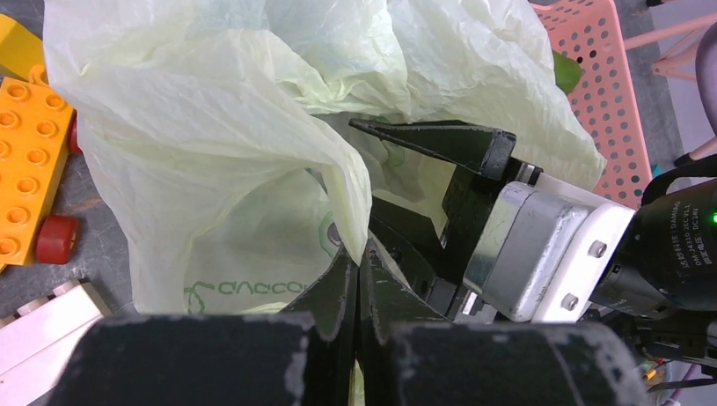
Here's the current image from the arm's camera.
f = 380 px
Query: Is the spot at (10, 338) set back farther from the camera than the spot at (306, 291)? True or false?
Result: True.
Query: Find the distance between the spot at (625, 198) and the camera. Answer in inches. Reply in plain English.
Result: Close to 16.0 inches.
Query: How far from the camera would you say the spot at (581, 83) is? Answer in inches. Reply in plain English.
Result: Estimated at 17.3 inches.
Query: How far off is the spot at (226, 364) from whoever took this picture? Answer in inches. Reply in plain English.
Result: Approximately 1.2 inches.
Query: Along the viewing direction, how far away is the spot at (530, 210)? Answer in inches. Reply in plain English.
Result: The camera is 4.9 inches from the spot at (530, 210).
